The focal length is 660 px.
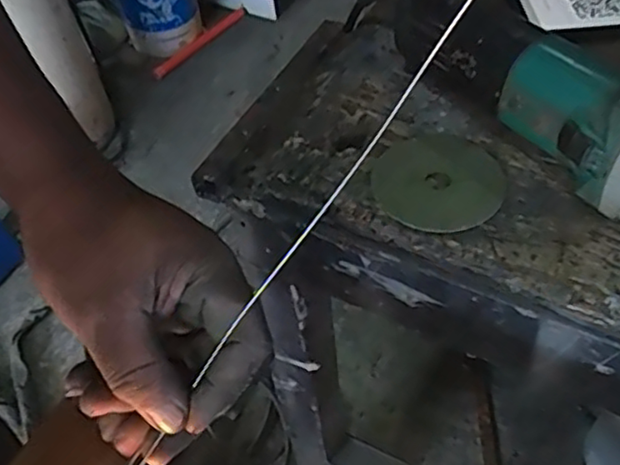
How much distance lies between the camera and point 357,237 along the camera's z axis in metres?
0.41

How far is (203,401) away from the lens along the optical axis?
0.27m

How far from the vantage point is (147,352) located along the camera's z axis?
0.27m

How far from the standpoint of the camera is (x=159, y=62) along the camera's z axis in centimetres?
157.9

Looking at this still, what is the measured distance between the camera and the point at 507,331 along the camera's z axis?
0.39m

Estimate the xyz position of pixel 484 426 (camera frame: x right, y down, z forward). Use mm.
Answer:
(280, 311, 1034)

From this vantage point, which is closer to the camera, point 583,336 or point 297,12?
point 583,336

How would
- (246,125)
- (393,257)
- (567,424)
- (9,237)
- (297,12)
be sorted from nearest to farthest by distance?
(393,257)
(246,125)
(567,424)
(9,237)
(297,12)

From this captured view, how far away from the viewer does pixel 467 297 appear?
0.39m

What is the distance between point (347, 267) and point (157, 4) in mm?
1241

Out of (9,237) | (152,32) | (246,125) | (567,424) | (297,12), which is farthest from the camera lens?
(297,12)

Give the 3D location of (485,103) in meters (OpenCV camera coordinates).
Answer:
(0.114, -0.083, 0.419)

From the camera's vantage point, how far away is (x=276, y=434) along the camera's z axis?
3.497 ft

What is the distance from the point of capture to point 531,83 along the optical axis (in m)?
0.38

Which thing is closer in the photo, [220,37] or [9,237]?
[9,237]

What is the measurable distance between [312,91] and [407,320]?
176 mm

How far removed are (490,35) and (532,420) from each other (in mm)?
782

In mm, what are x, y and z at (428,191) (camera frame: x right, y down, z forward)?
(74, -26, 405)

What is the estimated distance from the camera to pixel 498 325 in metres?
0.39

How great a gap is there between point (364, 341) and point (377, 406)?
113 millimetres

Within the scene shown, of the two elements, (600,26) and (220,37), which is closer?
(600,26)

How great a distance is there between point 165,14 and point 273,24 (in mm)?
284
